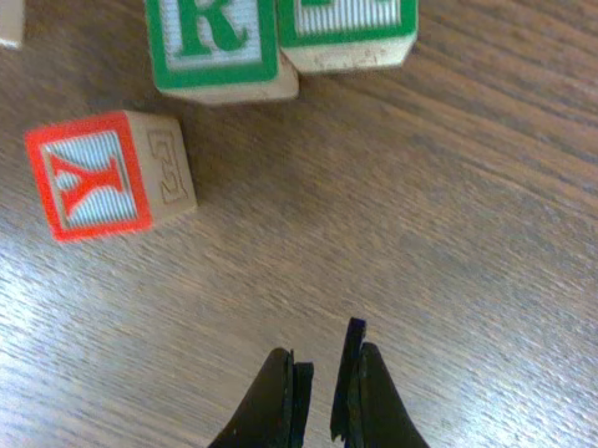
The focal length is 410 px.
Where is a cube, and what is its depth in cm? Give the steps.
Location: (341, 35)
Opposite edges: (280, 36), (416, 36)
Size in pixels = 416 - 280 = 136 px
Actual size ≈ 2.9 cm
Depth = focal length * actual size / size in pixels = 410 * 2.9 / 136 = 8.7 cm
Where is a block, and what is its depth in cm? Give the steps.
Location: (109, 161)
Opposite edges: (39, 190), (186, 158)
Size in pixels = sqrt((186 - 39)^2 + (190 - 158)^2) = 150 px
Actual size ≈ 4.0 cm
Depth = focal length * actual size / size in pixels = 410 * 4.0 / 150 = 10.9 cm
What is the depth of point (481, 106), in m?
0.113
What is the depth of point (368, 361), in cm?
8.1
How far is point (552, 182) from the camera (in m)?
0.114
